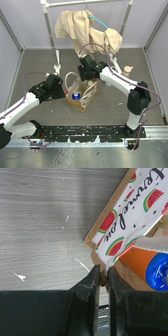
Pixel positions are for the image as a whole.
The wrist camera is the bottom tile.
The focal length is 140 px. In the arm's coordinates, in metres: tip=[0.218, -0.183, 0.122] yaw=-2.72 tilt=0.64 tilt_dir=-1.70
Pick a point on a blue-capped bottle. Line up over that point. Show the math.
Blue-capped bottle: pixel (163, 270)
Spot straight below the gripper: (102, 268)
Offset right in the image ≈ 0.061 m
Offset up in the image ≈ -0.002 m
Image right, in the arm's axes = (cos(yaw), sin(yaw)) = (cos(-2.72), sin(-2.72)) = (-0.912, -0.409)
Image up, in the arm's axes = (-sin(yaw), cos(yaw)) = (0.409, -0.912)
Move = offset right × image right + offset up × image up = 0.061 × (-0.912, -0.409) + (-0.002) × (0.409, -0.912) = (-0.056, -0.023) m
Goal = tip + move = (0.218, -0.183) + (-0.056, -0.023) = (0.162, -0.206) m
Length of the move = √((-0.056)² + (-0.023)²) = 0.061 m
Already lined up (within 0.02 m)? 0.061 ≥ 0.02, so no
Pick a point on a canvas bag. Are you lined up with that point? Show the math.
Canvas bag: pixel (122, 227)
Spot straight below the gripper: (102, 268)
Offset right in the image ≈ 0.027 m
Offset up in the image ≈ 0.041 m
Image right, in the arm's axes = (cos(yaw), sin(yaw)) = (cos(-2.72), sin(-2.72)) = (-0.912, -0.409)
Image up, in the arm's axes = (-sin(yaw), cos(yaw)) = (0.409, -0.912)
Move = offset right × image right + offset up × image up = 0.027 × (-0.912, -0.409) + 0.041 × (0.409, -0.912) = (-0.008, -0.048) m
Goal = tip + move = (0.218, -0.183) + (-0.008, -0.048) = (0.210, -0.231) m
Length of the move = √((-0.008)² + (-0.048)²) = 0.049 m
Lined up (within 0.02 m)? 0.049 ≥ 0.02, so no
